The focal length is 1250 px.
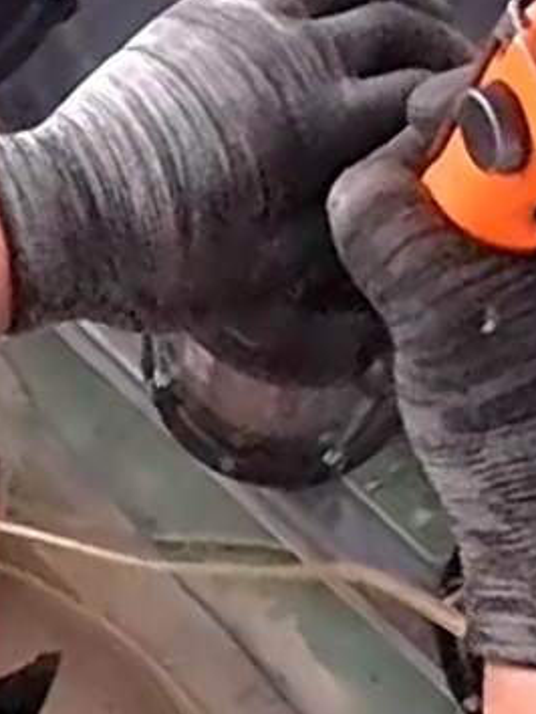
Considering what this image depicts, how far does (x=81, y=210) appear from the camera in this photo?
1.237ft

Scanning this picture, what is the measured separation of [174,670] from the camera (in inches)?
57.23

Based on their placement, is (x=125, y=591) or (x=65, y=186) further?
(x=125, y=591)

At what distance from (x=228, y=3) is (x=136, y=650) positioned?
115.4cm

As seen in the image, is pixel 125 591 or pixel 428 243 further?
pixel 125 591

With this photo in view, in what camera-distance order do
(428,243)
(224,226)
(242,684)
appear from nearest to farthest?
(428,243) < (224,226) < (242,684)

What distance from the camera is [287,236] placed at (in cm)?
38.5

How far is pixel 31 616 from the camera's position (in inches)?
57.84

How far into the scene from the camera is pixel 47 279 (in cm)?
37.4

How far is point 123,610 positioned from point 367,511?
0.87 m

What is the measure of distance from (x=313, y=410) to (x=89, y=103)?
0.805 ft

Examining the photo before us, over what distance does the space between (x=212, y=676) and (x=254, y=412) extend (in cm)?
88.8

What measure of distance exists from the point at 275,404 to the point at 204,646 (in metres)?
0.89

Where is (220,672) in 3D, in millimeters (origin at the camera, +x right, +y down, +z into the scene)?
(-55, 358, 1438)

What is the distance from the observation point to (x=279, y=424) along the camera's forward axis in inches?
24.57

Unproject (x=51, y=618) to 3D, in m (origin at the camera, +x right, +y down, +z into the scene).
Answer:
(-0.255, 0.306, 1.471)

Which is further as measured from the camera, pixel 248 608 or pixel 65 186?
pixel 248 608

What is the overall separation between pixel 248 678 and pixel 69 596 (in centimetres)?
23.1

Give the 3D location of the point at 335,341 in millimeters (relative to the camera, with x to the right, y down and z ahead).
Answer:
(23, -5, 438)

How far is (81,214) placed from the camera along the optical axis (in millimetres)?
377

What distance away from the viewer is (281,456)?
64.2 centimetres

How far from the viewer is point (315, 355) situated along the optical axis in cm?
44.4

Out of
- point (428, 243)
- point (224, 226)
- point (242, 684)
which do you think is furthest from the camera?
point (242, 684)
